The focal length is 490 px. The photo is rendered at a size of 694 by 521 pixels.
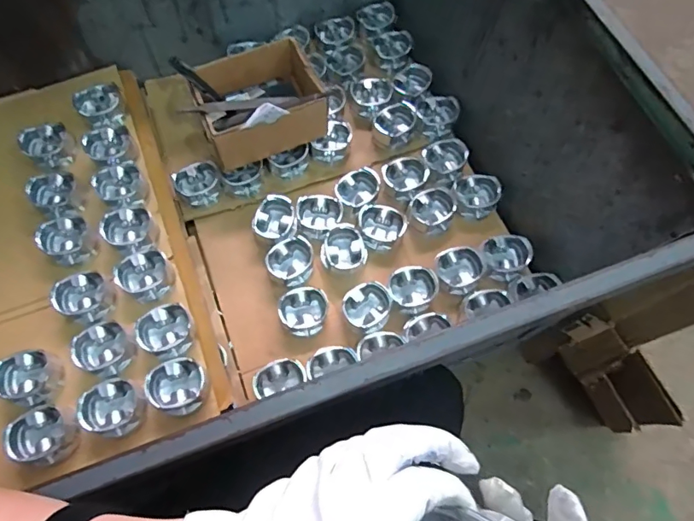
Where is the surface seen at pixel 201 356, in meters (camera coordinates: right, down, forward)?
(-0.211, 0.139, 0.687)

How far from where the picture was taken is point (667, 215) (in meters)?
0.548

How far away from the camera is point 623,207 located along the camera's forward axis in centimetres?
60.4

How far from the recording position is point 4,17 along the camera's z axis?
2.380 ft

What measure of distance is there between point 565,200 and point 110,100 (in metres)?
0.750

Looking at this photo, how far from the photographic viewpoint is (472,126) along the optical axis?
0.883 metres

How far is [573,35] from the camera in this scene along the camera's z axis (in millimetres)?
594

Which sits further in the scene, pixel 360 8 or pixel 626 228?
pixel 360 8

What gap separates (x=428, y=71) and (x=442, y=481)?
804 millimetres

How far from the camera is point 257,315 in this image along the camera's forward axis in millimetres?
773

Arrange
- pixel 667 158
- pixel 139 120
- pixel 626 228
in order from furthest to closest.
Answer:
pixel 139 120
pixel 626 228
pixel 667 158

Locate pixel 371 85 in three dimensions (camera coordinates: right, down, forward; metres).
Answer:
(0.044, -0.324, 0.906)

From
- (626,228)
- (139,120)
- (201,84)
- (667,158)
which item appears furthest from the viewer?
(139,120)

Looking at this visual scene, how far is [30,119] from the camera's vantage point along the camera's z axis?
0.826 m

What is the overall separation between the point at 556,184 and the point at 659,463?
0.704 metres

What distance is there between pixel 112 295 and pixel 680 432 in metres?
1.139

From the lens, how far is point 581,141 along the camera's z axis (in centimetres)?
63.7

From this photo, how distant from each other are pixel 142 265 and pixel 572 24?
64.3 cm

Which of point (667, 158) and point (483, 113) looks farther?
point (483, 113)

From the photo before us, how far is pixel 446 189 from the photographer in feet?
2.724

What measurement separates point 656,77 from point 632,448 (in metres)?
0.823

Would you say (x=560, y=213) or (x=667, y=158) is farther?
(x=560, y=213)

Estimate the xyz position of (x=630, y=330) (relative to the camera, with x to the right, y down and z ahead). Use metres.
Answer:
(0.390, 0.096, 0.703)
